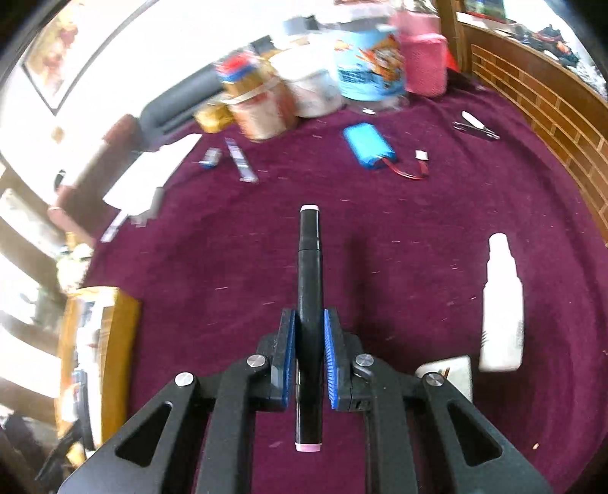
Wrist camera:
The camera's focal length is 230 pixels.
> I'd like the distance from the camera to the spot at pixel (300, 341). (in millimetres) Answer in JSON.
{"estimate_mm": 113}
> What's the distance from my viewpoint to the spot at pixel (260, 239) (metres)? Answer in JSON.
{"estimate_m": 0.230}
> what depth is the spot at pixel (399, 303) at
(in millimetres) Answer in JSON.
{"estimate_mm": 160}
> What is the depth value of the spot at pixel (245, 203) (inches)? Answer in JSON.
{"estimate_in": 10.4}
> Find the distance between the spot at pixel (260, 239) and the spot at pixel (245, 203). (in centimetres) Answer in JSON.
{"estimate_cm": 6.2}
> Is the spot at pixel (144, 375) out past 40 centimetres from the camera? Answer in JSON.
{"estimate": false}
